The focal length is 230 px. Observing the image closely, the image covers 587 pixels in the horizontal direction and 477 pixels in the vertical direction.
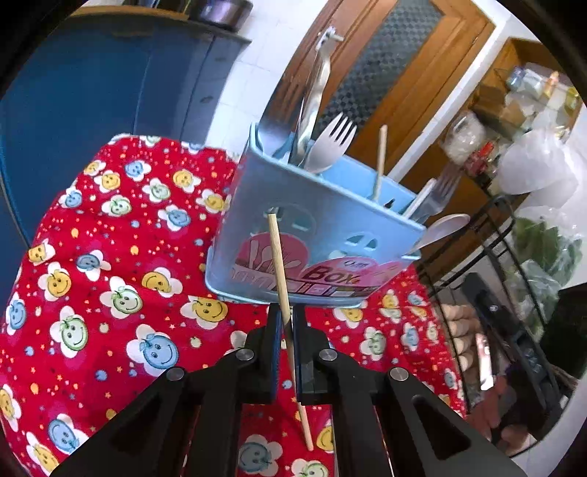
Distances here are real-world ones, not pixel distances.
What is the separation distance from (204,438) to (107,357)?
0.135m

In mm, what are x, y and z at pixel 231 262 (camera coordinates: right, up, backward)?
(-44, -8, -170)

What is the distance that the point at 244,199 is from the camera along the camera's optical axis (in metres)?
0.131

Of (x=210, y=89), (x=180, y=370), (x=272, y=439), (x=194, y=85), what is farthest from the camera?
(x=210, y=89)

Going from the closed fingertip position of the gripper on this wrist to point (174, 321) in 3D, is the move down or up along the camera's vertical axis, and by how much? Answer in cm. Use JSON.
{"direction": "down", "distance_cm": 2.0}

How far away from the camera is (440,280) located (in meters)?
0.730

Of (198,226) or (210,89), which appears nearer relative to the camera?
(198,226)

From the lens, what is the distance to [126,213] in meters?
0.200

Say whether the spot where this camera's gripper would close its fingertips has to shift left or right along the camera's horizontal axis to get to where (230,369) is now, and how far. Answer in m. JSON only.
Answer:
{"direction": "left", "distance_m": 0.020}

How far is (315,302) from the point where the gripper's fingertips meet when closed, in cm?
10.4

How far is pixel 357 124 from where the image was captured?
3.738 ft

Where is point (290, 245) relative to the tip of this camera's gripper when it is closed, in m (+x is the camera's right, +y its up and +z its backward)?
(0.001, 0.039, -0.025)

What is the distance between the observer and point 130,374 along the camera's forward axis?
11.4 centimetres

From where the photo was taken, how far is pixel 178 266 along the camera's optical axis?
0.202 meters

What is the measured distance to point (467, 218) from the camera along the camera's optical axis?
0.523ft

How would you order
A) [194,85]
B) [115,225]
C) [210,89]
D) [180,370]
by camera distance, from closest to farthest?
1. [180,370]
2. [115,225]
3. [194,85]
4. [210,89]

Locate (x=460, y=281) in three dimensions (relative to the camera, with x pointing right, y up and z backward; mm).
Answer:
(549, -97, -571)

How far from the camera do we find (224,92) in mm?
1065

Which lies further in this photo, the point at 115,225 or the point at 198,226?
the point at 198,226

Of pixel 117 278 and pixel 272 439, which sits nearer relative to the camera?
pixel 272 439

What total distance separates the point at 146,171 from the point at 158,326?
0.693 feet

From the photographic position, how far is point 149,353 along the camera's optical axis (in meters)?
0.128

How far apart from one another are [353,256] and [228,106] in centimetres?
136.9

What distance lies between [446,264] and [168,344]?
91.1 centimetres

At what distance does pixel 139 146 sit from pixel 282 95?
269mm

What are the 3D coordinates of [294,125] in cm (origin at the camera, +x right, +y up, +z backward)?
(0.4, 9.0, -14.4)
